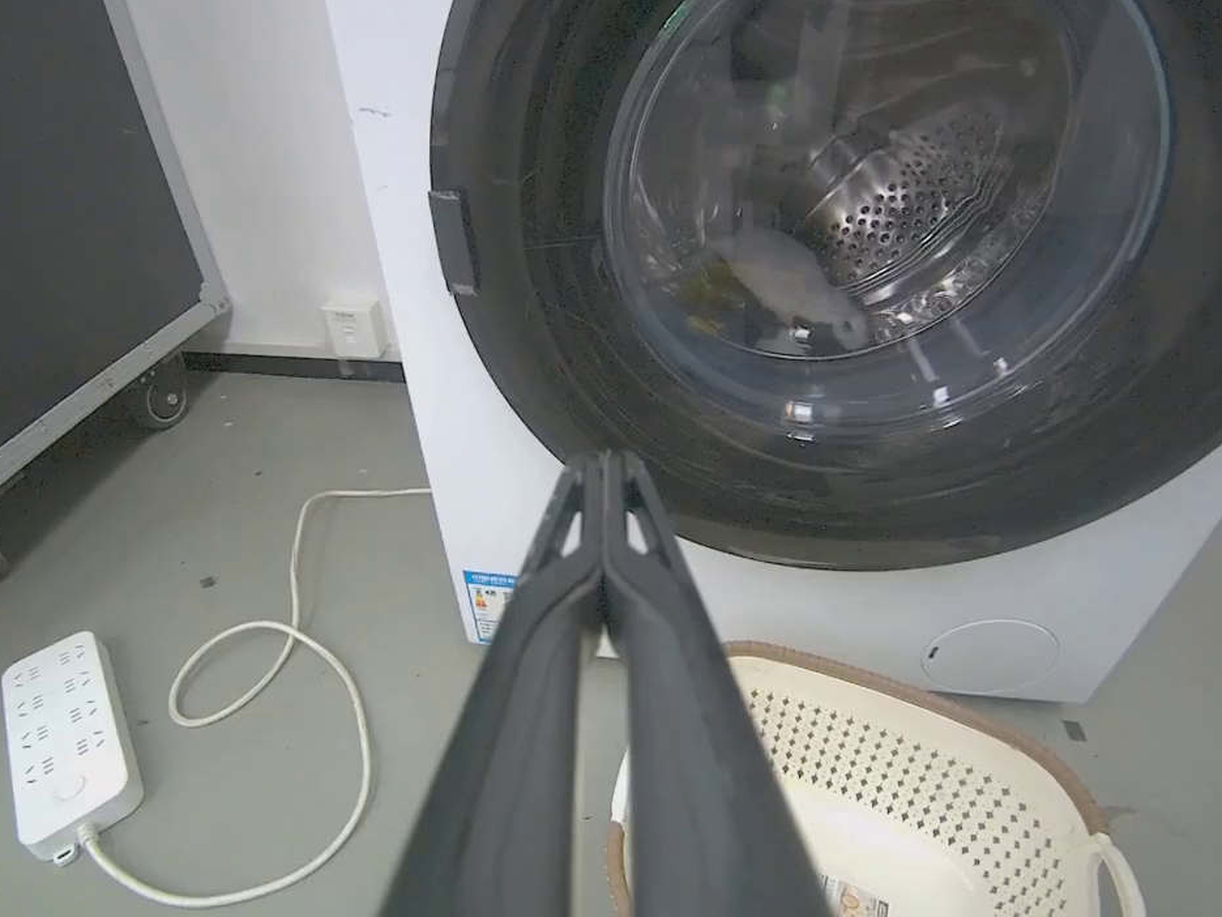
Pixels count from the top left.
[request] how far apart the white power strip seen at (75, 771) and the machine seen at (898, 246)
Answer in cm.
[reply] 83.6 cm
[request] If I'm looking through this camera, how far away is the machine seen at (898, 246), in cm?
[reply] 41.2 cm
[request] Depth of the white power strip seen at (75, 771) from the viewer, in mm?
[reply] 577 mm
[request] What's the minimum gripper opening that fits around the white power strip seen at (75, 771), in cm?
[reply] 11.1 cm
